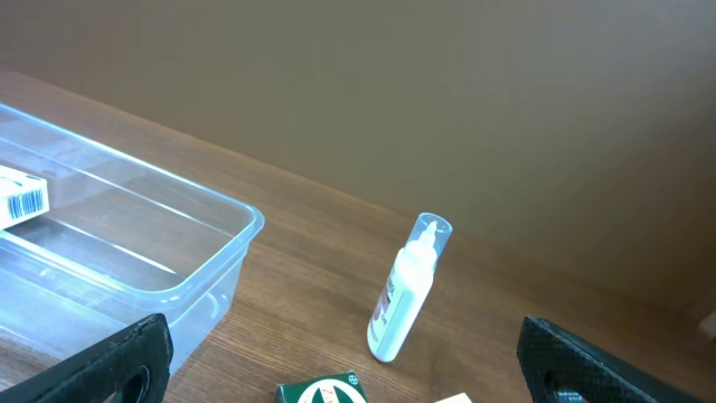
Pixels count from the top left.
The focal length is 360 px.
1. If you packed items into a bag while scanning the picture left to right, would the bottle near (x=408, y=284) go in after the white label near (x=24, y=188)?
Yes.
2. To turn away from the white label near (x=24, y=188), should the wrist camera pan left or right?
Right.
